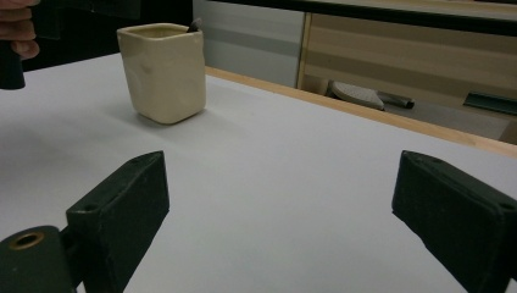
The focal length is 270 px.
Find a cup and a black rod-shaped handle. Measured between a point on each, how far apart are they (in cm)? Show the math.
Cup: pixel (160, 49), depth: about 28.5 cm
Black rod-shaped handle: pixel (16, 81), depth: about 25.2 cm
Offset across the image: about 13.2 cm
Depth offset = 28.5 - 25.2 = 3.3 cm
Straight-line distance = sqrt(offset across the image^2 + depth offset^2) = sqrt(13.2^2 + 3.3^2) = 13.6 cm
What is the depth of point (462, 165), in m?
0.301
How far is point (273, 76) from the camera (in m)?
1.629
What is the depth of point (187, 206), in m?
0.226
